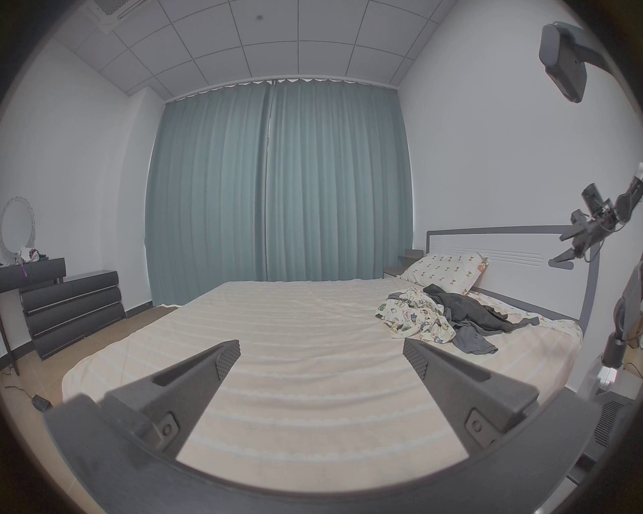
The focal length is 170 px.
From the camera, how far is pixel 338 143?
1.722m

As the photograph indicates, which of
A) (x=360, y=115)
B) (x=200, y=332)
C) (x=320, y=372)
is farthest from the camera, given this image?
(x=360, y=115)

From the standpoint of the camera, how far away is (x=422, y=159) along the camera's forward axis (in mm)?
1554

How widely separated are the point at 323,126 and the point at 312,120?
142mm

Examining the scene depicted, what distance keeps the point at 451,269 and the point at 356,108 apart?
208.5cm

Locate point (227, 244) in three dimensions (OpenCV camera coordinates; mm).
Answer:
(-995, -129, 1718)

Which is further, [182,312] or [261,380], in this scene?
[182,312]

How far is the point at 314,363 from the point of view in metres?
0.461

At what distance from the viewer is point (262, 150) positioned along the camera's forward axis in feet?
5.436

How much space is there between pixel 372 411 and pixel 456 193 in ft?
5.279

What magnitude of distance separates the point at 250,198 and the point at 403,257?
1.814m

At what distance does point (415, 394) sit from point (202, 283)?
211.6 centimetres

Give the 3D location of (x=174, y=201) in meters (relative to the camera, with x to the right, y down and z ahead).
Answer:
(-1.725, -0.655, 1.622)

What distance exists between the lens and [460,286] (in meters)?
0.895

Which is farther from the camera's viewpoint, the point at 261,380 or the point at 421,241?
the point at 421,241

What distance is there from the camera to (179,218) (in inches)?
64.91

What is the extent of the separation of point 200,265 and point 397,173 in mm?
2494

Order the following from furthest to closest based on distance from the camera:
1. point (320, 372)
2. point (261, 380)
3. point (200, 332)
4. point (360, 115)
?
point (360, 115) > point (200, 332) > point (320, 372) > point (261, 380)

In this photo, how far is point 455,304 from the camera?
0.594m

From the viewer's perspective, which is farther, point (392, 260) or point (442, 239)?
point (392, 260)

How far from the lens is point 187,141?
5.114ft

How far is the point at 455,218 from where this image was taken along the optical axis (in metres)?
1.214

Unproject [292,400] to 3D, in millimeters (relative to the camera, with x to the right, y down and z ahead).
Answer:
(-64, 326, 323)
